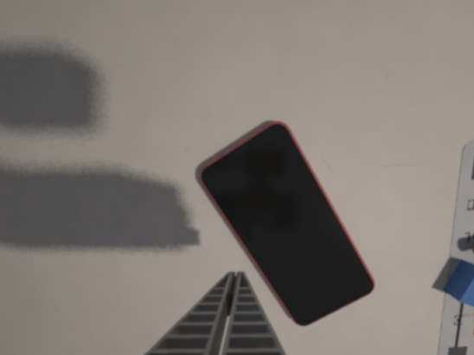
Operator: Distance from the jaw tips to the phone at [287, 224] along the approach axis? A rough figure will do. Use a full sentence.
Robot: Projected onto the approach axis, the distance from the fingertips to the phone at [287, 224] comes to 4 cm.
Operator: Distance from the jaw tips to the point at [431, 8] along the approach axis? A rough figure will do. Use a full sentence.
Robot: Projected onto the approach axis, the distance from the fingertips to the point at [431, 8] comes to 5 cm.
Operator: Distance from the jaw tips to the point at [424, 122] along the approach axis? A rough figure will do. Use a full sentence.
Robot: Projected onto the approach axis, the distance from the fingertips to the point at [424, 122] comes to 5 cm.
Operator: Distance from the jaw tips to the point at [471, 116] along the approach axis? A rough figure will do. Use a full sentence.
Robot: Projected onto the approach axis, the distance from the fingertips to the point at [471, 116] comes to 5 cm.
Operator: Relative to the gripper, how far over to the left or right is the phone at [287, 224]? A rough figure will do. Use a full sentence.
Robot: Compared with the fingertips, the phone at [287, 224] sits off to the side by 4 cm to the right.
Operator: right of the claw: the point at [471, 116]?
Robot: yes
